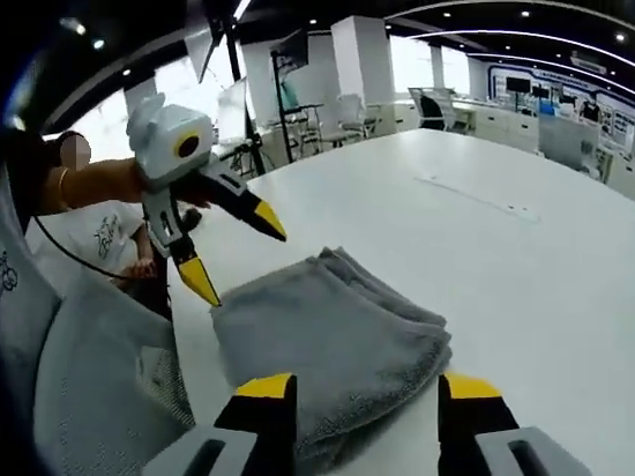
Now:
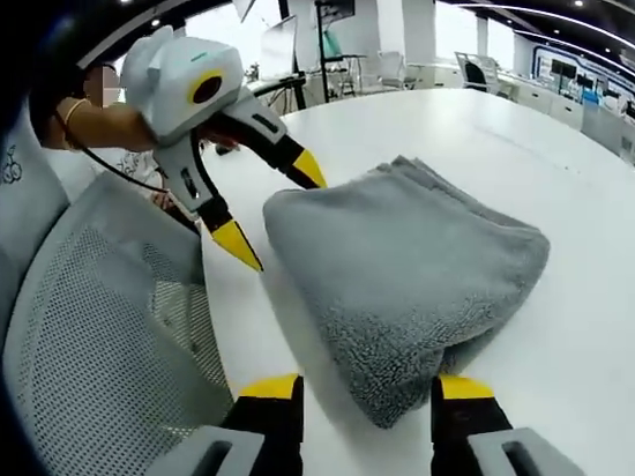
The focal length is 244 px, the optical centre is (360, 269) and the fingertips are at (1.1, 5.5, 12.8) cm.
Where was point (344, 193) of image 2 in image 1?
[276, 291]
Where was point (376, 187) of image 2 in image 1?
[303, 283]
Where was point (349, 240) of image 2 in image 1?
[276, 339]
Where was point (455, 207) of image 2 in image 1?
[363, 303]
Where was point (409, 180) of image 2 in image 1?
[330, 274]
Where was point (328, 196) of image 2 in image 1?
[263, 295]
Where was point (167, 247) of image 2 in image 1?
[145, 331]
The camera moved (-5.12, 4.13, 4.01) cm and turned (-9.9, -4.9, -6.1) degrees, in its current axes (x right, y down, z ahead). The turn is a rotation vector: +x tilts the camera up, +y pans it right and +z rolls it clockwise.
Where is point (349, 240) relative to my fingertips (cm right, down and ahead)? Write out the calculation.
In image 1: (276, 339)
Lens distortion: too large to triangulate
Depth by eye ≈ 15.7 cm
Right of the camera = (x - centre x) × depth / focal length = (349 - 360) × 15.7 / 244 = -0.7 cm
Down from the camera = (y - centre y) × depth / focal length = (240 - 269) × 15.7 / 244 = -1.9 cm
From the fingertips = (right, down, depth) - fingertips = (-0.7, -1.9, 15.7) - (1.1, 5.5, 12.8) = (-1.8, -7.4, 2.9) cm
If I closed now, would that point be between the fingertips? no
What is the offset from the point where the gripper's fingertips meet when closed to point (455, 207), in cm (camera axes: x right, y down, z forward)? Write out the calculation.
In image 1: (363, 303)
Lens distortion: too large to triangulate
Depth by eye ≈ 17.7 cm
Right of the camera ≈ 7.5 cm
Down from the camera ≈ -4.9 cm
From the fingertips = (right, down, depth) - fingertips = (7.5, -4.9, 17.7) - (1.1, 5.5, 12.8) = (6.4, -10.4, 4.9) cm
If I closed now, would that point be between the fingertips? no
